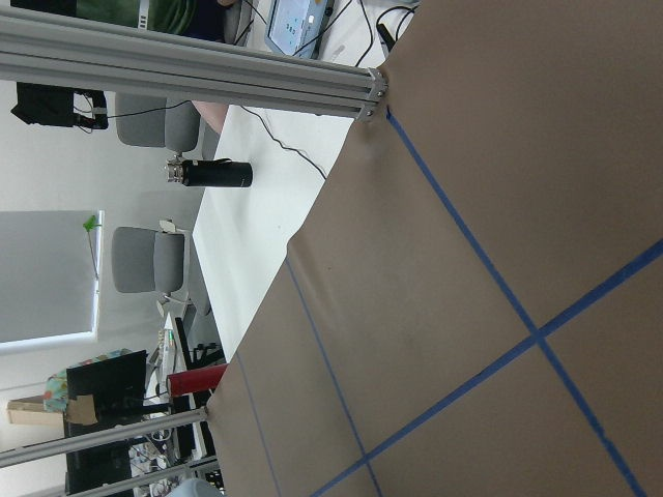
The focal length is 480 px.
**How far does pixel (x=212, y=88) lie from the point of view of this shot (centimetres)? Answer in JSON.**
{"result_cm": 54.6}

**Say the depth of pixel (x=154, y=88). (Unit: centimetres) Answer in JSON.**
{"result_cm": 52.2}

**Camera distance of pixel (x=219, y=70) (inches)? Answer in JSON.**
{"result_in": 20.9}

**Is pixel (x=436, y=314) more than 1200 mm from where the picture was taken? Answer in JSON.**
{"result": false}

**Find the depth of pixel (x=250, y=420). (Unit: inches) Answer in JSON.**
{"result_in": 46.6}

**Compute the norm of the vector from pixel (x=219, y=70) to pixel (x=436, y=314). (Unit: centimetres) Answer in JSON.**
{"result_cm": 38.5}

